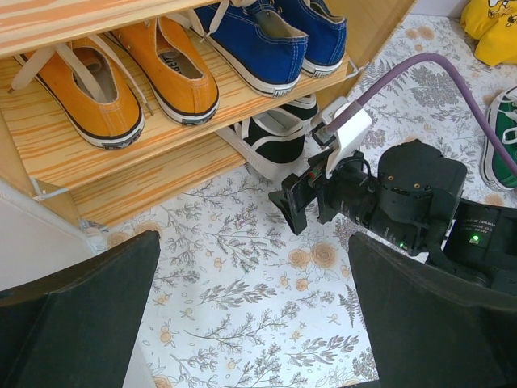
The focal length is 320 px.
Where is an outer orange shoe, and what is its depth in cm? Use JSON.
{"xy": [183, 85], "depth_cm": 28.7}
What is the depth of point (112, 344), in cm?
10.7
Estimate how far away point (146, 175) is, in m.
0.457
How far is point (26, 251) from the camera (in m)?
0.227
